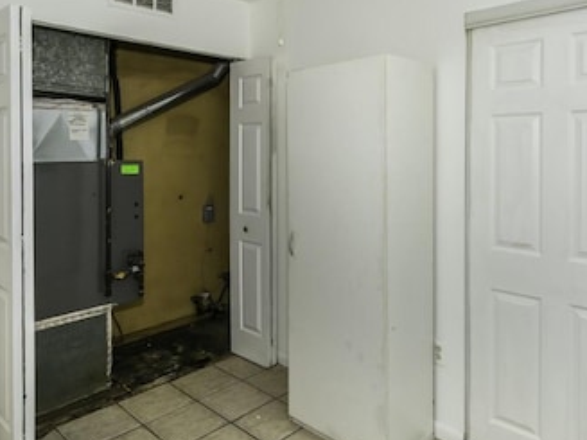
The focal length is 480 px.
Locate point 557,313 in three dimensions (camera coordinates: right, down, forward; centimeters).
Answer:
(120, 42, 208)

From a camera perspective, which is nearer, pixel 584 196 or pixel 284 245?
pixel 584 196

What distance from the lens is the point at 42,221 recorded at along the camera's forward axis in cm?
295

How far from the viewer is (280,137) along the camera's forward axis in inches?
135

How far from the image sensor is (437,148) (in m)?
2.46

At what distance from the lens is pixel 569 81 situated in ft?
6.41

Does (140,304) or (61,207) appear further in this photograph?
(140,304)

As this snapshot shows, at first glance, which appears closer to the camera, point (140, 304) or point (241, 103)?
point (241, 103)

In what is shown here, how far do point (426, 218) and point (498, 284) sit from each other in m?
0.48

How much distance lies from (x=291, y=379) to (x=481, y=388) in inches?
40.2

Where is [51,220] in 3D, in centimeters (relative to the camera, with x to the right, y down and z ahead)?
(-142, -1, 298)

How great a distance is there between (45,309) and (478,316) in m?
2.49

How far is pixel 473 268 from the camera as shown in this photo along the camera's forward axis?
2362mm

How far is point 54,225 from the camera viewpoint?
2994 mm

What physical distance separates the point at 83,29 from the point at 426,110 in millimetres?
2017

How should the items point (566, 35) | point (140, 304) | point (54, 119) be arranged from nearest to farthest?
1. point (566, 35)
2. point (54, 119)
3. point (140, 304)

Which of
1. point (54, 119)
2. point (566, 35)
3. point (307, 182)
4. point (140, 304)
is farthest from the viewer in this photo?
point (140, 304)

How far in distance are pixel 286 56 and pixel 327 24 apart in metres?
0.42

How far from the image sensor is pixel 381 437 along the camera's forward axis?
2.28 meters

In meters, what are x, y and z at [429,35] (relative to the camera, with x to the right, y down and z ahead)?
(0.73, -0.98, 2.44)

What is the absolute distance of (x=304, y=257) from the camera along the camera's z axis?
8.49 ft

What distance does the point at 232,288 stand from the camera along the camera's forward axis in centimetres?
375

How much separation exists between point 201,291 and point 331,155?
2.63 m
